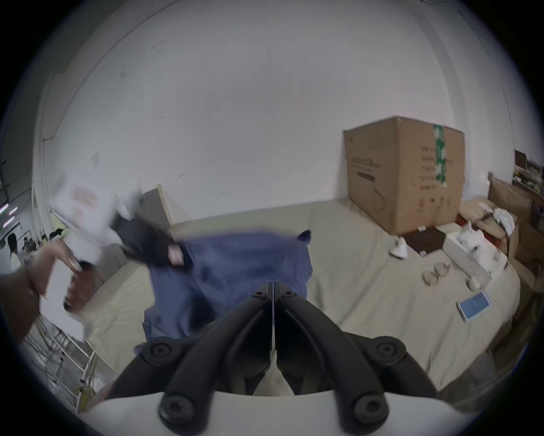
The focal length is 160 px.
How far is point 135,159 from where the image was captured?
108.8cm

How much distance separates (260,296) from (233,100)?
123.4 cm

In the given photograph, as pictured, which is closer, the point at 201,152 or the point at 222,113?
the point at 222,113

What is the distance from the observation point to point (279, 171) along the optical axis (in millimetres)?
1100

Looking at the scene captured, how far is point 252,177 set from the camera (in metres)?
1.127

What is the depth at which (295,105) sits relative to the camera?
36.00 inches

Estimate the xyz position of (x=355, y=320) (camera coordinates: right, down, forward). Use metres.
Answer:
(0.196, 0.241, 0.296)

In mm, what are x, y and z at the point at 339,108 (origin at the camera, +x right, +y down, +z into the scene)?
(475, -770, 890)

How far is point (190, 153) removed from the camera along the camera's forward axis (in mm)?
1076

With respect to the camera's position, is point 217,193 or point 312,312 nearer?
point 312,312

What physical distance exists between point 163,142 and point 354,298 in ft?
5.081

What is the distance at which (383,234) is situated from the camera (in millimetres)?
594

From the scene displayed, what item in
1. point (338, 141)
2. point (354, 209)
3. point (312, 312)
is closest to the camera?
point (312, 312)

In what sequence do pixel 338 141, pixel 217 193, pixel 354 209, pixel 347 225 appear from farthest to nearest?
pixel 217 193 > pixel 338 141 > pixel 354 209 > pixel 347 225

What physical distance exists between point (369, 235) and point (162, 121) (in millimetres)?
1627

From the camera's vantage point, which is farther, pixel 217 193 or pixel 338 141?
pixel 217 193

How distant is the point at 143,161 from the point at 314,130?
146.0cm

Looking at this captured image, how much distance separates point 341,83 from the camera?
2.649 feet

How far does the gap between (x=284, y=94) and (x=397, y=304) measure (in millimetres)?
1239

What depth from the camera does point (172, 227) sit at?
1.192 metres

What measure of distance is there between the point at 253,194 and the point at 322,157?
1.840 ft

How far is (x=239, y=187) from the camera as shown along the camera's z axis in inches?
45.59

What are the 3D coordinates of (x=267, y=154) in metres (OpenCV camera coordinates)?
(-0.030, -0.439, 1.060)
